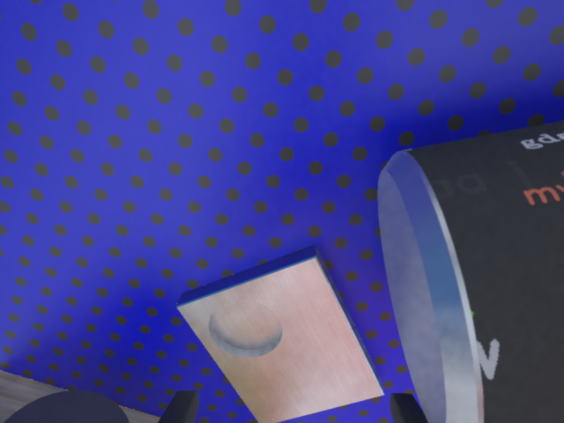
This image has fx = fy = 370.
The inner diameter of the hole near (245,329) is 1.2 inches.
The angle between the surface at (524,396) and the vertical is 86 degrees.
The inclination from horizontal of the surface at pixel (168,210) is 0 degrees.
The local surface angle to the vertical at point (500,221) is 36 degrees.
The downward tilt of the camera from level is 65 degrees.
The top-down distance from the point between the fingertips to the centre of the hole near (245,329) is 0.8 inches.
